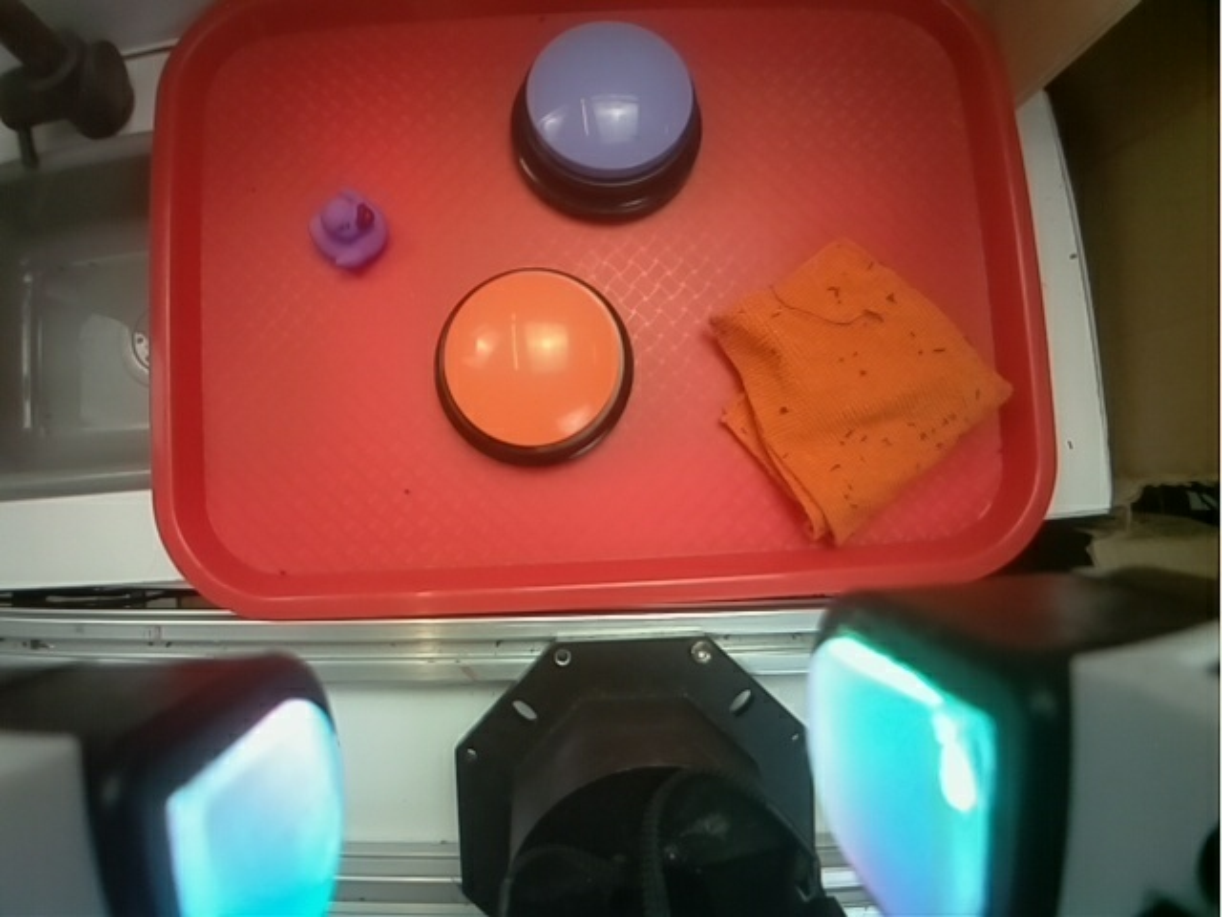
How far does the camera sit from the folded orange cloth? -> Approx. 266 mm.
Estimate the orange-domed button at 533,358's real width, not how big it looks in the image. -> Approx. 81 mm.
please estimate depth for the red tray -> Approx. 284 mm.
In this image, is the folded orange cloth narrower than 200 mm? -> Yes.
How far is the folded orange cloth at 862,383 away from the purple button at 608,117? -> Approx. 155 mm.
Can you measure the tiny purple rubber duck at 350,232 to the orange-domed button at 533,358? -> Approx. 100 mm.
